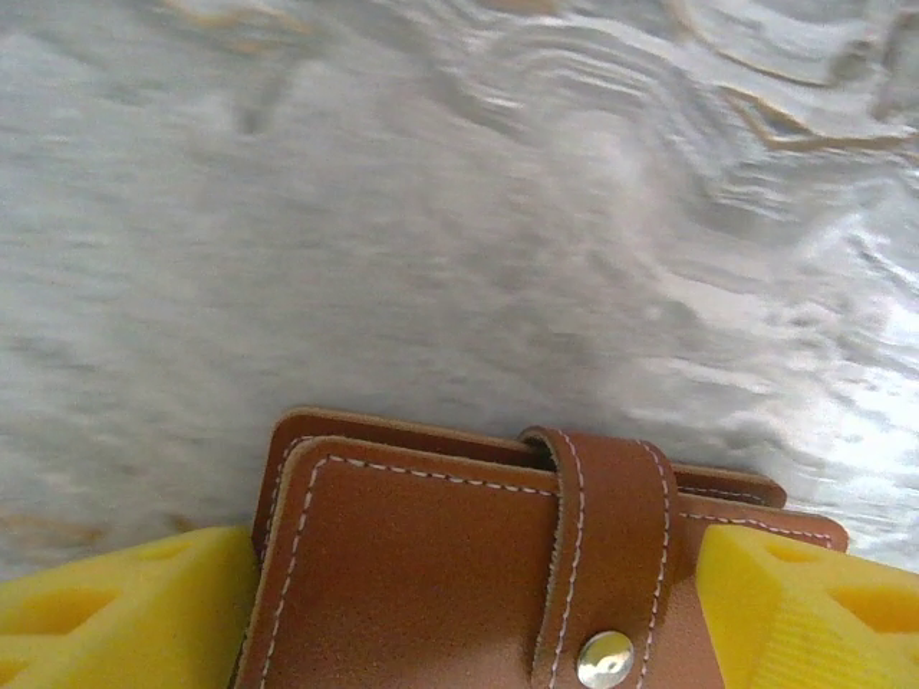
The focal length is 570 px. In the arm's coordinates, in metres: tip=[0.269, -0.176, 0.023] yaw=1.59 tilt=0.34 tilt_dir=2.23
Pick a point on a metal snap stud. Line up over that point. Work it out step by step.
Metal snap stud: at (608, 656)
Spot straight below the gripper: (474, 557)
Offset right in the image ≈ 0.019 m
Offset up in the image ≈ -0.013 m
Image right, in the arm's axes = (cos(yaw), sin(yaw)) = (cos(1.59), sin(1.59)) = (-0.019, 1.000)
Image up, in the arm's axes = (-sin(yaw), cos(yaw)) = (-1.000, -0.019)
Move = offset right * image right + offset up * image up = 0.019 * (-0.019, 1.000) + (-0.013) * (-1.000, -0.019) = (0.013, 0.019) m
Goal = tip + move = (0.269, -0.176) + (0.013, 0.019) = (0.282, -0.157) m
Length of the move = sqrt(0.013^2 + 0.019^2) = 0.023 m
Lined up already (within 0.02 m)? 0.023 >= 0.02, so no
